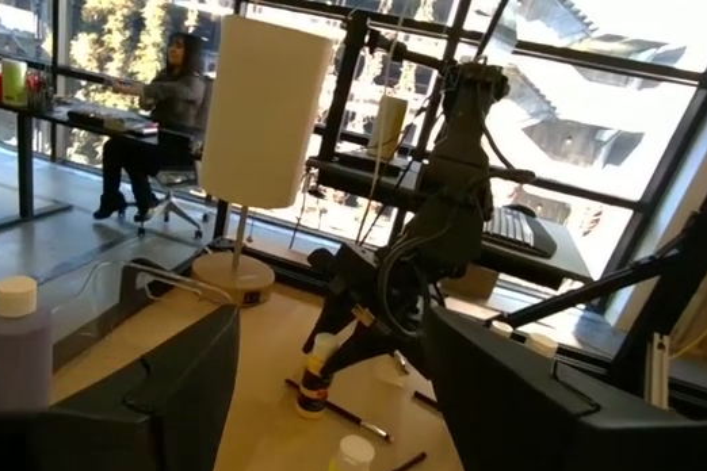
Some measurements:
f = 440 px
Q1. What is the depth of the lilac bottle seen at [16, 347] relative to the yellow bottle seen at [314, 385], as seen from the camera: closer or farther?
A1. Closer.

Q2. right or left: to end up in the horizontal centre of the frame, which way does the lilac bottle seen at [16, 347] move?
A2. Right.

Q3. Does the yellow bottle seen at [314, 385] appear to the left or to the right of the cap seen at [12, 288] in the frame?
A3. Right.

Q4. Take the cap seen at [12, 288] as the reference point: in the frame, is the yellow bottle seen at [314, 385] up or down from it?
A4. Down.

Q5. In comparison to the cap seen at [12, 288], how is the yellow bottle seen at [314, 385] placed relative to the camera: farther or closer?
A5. Farther.

